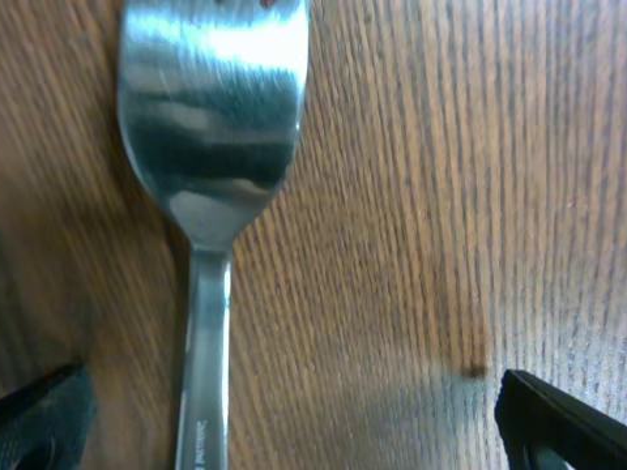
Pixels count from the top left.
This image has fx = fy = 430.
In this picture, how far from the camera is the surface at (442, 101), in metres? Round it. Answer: about 0.08 metres
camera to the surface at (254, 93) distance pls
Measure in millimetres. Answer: about 69 millimetres
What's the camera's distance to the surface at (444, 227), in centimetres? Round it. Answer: about 9 centimetres
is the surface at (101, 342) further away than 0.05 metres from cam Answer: yep
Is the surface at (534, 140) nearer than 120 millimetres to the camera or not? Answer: yep
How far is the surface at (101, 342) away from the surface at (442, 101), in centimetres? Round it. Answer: about 9 centimetres
